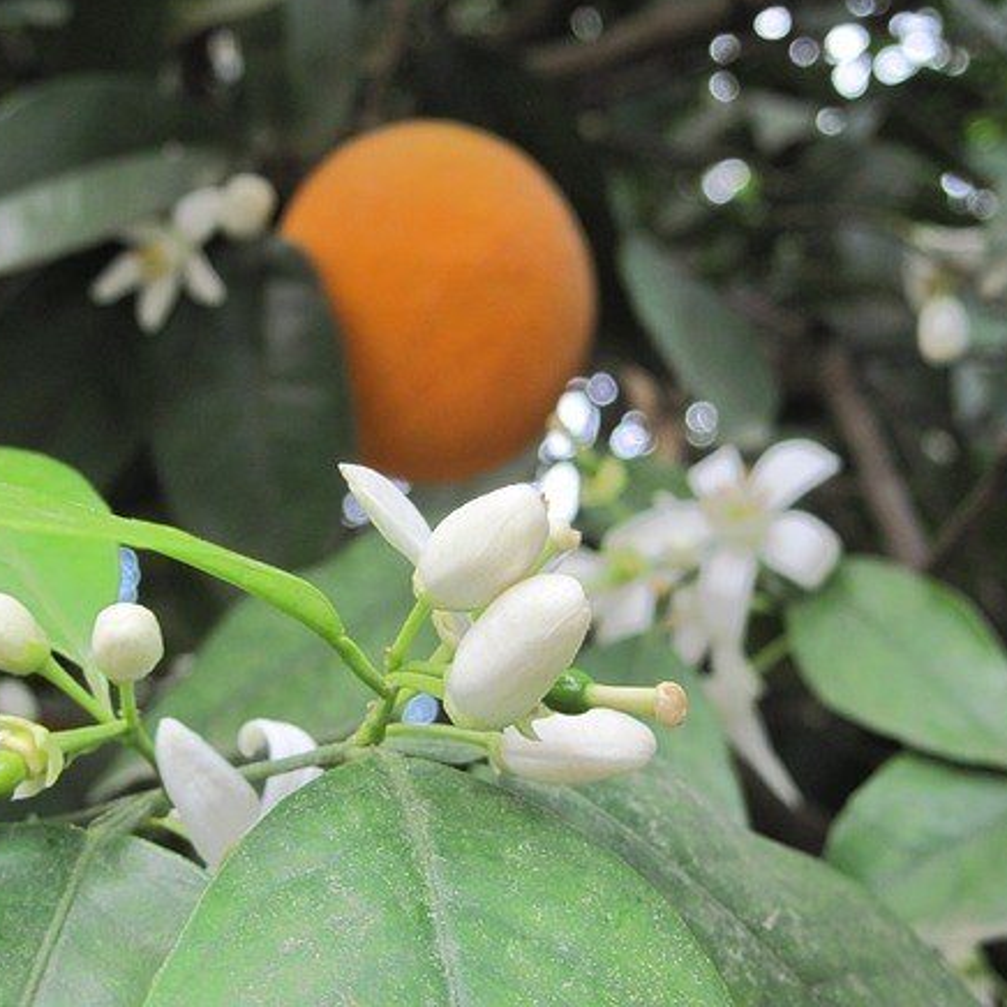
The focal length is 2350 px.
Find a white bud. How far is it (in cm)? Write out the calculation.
Pixel: (578, 747)
Edge pixels: (495, 758), (654, 740)
Size in pixels = sqrt((654 - 495)^2 + (758 - 740)^2) = 160 px
Physical size: about 1.8 cm
Distance from the camera = focal length * physical size / size in pixels = 2350 * 1.8 / 160 = 26.4 cm
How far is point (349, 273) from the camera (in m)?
0.438
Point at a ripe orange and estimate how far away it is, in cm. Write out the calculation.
Pixel: (446, 292)
Edge pixels: (405, 125), (488, 467)
Size in pixels = sqrt((488 - 405)^2 + (467 - 125)^2) = 352 px
Physical size: about 6.5 cm
Distance from the camera = focal length * physical size / size in pixels = 2350 * 6.5 / 352 = 43.4 cm
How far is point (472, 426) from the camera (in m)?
0.439
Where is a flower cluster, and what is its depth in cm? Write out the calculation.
Pixel: (717, 573)
Edge pixels: (730, 740), (735, 453)
Size in pixels = sqrt((735 - 730)^2 + (740 - 453)^2) = 287 px
Physical size: about 4.9 cm
Distance from the camera = focal length * physical size / size in pixels = 2350 * 4.9 / 287 = 40.1 cm
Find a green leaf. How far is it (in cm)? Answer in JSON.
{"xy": [33, 518], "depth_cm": 24.5}
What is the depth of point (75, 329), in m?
0.460
